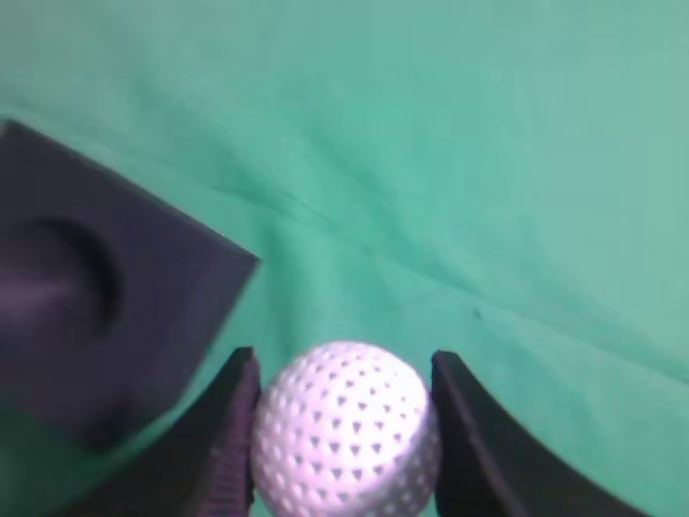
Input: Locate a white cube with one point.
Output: Not in the image.
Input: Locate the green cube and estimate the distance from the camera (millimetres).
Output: Not visible.
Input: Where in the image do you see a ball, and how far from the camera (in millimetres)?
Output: 348,442, 94 millimetres
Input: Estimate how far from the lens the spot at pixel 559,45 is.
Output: 277 millimetres.
